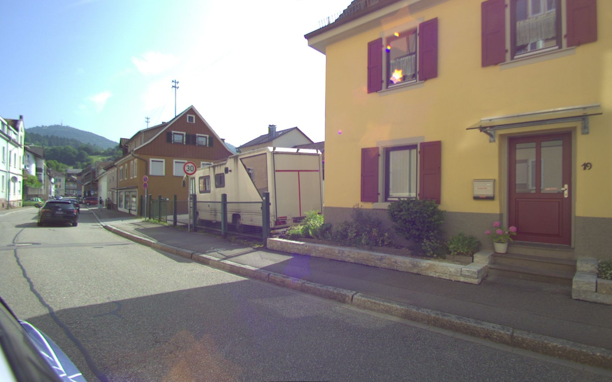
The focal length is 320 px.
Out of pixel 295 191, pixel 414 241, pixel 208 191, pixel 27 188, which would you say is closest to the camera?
pixel 414 241

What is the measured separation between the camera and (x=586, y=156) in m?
5.41

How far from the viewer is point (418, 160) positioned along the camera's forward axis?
298 inches

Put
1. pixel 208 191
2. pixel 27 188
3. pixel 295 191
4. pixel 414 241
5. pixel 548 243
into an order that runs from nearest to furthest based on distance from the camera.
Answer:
1. pixel 548 243
2. pixel 414 241
3. pixel 295 191
4. pixel 208 191
5. pixel 27 188

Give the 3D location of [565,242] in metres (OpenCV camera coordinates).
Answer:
(4.96, 0.95, 5.96)

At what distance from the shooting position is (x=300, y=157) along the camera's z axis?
38.6 ft

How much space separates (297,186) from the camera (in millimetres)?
11569

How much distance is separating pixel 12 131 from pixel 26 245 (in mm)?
43045

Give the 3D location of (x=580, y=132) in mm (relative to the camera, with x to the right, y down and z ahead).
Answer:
(4957, -998, 5647)

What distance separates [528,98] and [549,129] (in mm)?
684

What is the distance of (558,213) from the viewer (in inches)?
238

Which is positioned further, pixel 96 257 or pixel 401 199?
pixel 96 257

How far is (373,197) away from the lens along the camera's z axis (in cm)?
803

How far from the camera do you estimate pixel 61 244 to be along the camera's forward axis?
10762 millimetres

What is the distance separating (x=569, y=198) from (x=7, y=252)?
13.6 metres

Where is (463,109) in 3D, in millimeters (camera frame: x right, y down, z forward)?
(3417, -1646, 6689)

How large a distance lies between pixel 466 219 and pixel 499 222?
24.0 inches

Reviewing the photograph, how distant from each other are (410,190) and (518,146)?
235cm

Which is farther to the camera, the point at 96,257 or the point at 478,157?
the point at 96,257

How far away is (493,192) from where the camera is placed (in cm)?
622

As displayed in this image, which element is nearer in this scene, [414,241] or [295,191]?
[414,241]

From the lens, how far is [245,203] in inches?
403

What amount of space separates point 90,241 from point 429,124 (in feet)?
40.5
